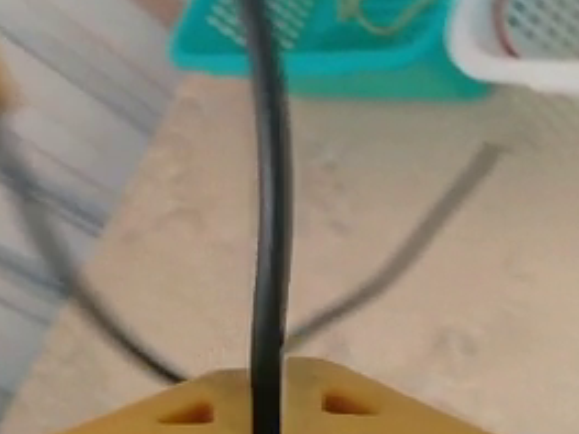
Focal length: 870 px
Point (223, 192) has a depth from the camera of 27.9 in.
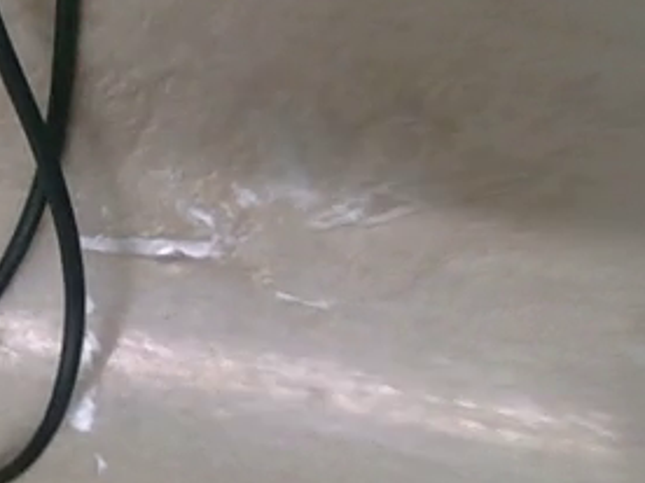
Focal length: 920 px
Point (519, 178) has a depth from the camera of 5.3 in.
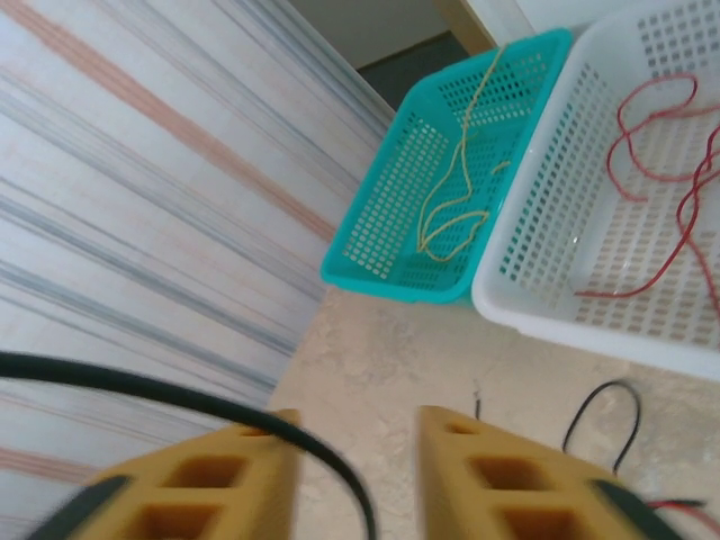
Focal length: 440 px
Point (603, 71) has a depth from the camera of 18.0 in.
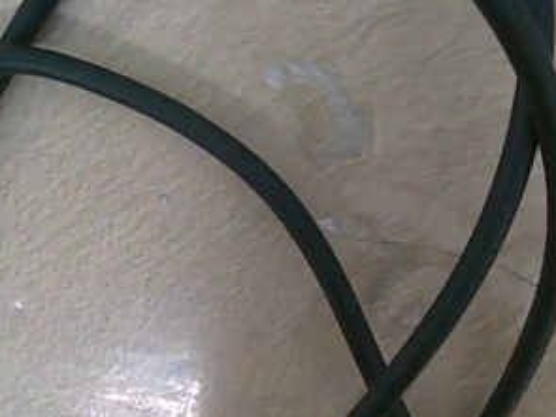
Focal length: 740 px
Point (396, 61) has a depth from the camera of 3.3 in.
